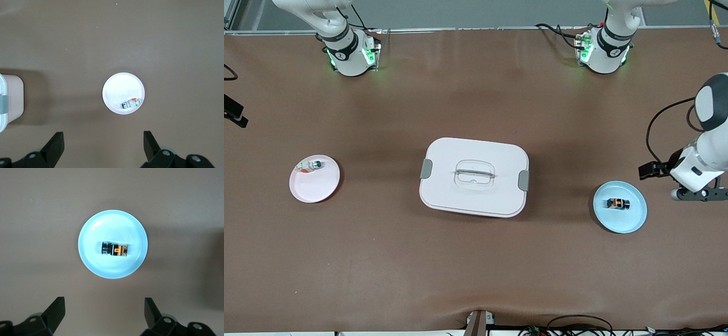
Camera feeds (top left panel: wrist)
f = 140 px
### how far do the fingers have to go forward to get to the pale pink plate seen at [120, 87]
Around 44.0 centimetres

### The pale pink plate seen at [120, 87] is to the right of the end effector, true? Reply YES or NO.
YES

